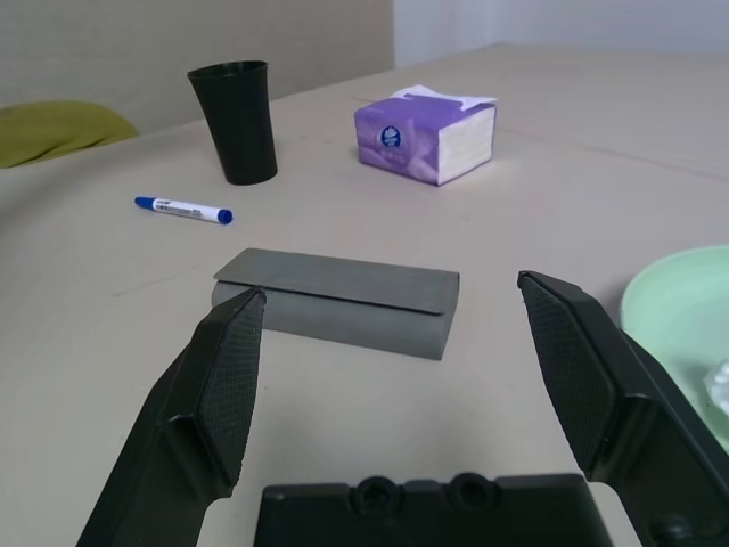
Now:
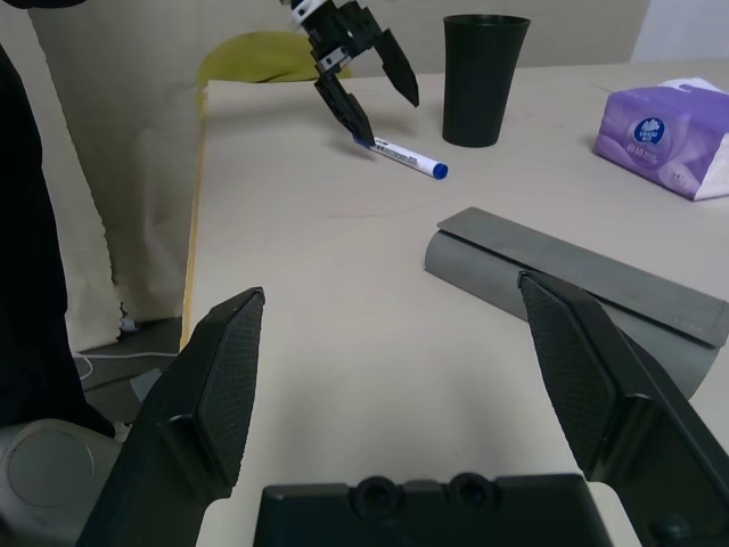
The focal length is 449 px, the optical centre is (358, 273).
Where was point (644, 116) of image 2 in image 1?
[383, 126]
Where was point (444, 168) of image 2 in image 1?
[227, 212]
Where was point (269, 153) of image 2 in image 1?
[45, 242]
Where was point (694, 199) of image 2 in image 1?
[438, 185]
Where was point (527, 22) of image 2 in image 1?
[265, 64]
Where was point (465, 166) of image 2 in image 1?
[250, 205]
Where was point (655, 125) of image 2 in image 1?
[393, 132]
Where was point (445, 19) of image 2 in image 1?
[190, 76]
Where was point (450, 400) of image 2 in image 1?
[253, 436]
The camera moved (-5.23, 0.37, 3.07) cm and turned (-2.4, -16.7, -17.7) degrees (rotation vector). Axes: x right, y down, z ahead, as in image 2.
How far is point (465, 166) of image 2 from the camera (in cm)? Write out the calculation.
In image 1: (250, 205)
Lens distortion: small
Corrected for the turn = (250, 205) rotated by (2.4, 16.7, 17.7) degrees = (409, 178)
Parallax in x = 409 - 465 = -56 px
Pixels from centre = 409 - 358 = 51 px
Depth = (focal length * move right - pixels from centre * move ahead) / parallax = (449 * (-5.23) - 51 * 3.07) / (-56) = (-2348.27 - 156.57) / (-56) = -2504.84 / (-56) = 44.7 cm
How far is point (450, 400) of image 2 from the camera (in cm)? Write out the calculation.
In image 1: (253, 436)
Lens distortion: small
Corrected for the turn = (253, 436) rotated by (2.4, 16.7, 17.7) degrees = (345, 392)
Parallax in x = 345 - 450 = -105 px
Pixels from centre = 345 - 358 = -13 px
Depth = (focal length * move right - pixels from centre * move ahead) / parallax = (449 * (-5.23) - (-13) * 3.07) / (-105) = (-2348.27 - (-39.91)) / (-105) = -2308.36 / (-105) = 22.0 cm
